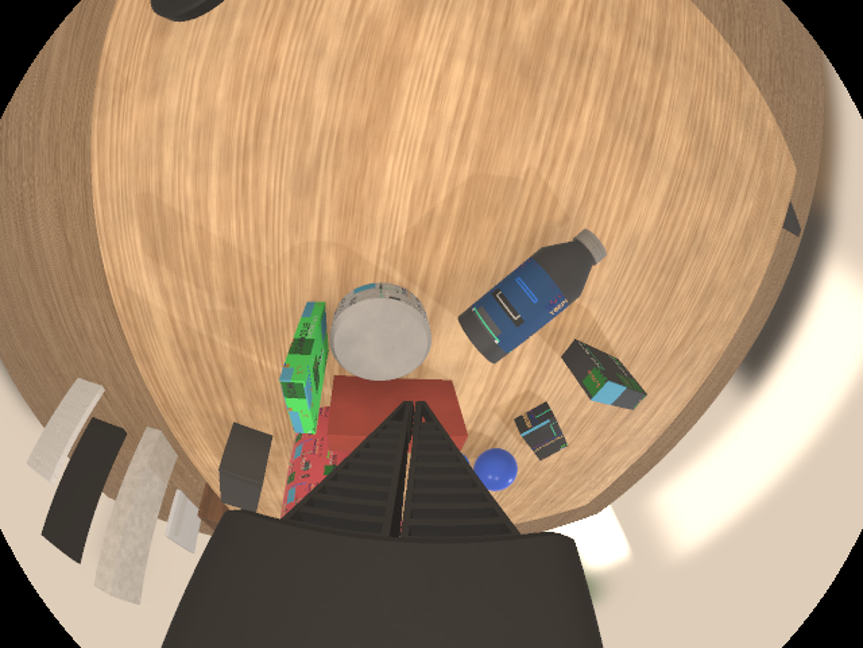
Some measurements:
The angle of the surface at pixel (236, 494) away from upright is 90 degrees.
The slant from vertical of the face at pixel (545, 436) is 90 degrees.
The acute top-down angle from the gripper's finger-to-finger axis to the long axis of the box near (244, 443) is 58 degrees.
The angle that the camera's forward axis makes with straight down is 35 degrees.
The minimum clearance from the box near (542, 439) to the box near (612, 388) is 7.0 centimetres.
